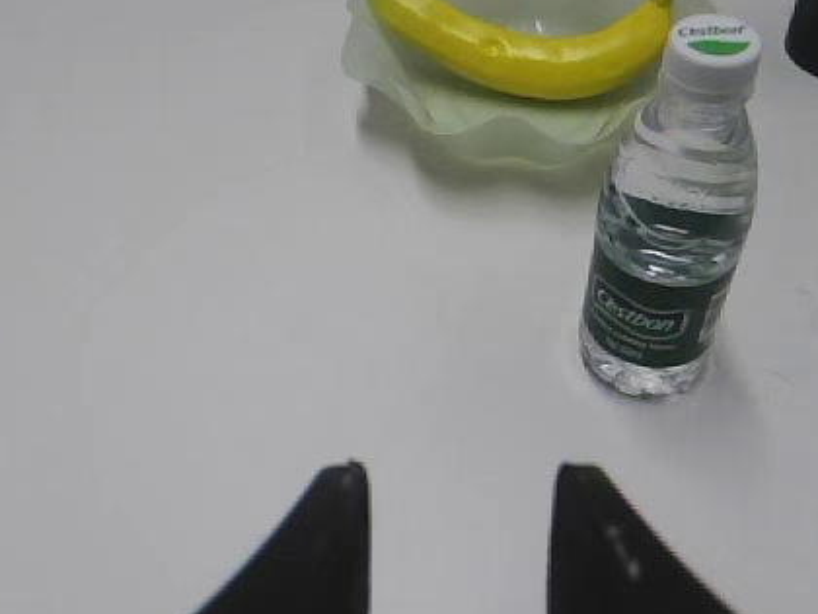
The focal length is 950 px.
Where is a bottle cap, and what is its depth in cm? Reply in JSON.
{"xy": [711, 57], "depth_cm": 31.4}
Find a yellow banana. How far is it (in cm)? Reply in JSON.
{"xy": [495, 57], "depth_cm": 55.0}
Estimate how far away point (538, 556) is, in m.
0.38
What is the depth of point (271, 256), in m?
0.49
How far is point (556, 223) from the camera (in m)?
0.50
